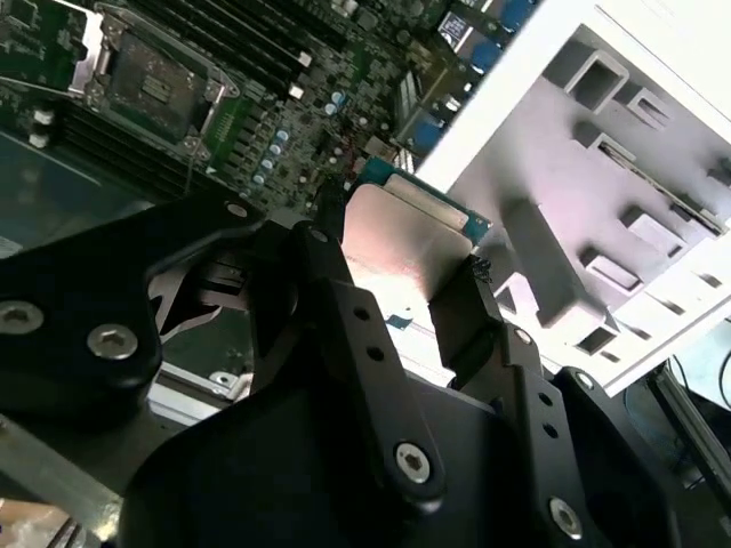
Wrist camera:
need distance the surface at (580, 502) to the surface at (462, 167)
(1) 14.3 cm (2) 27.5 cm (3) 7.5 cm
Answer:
(1)
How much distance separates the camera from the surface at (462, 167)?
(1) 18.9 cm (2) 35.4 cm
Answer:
(1)
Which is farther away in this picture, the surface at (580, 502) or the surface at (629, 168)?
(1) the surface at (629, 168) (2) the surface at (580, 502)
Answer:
(1)
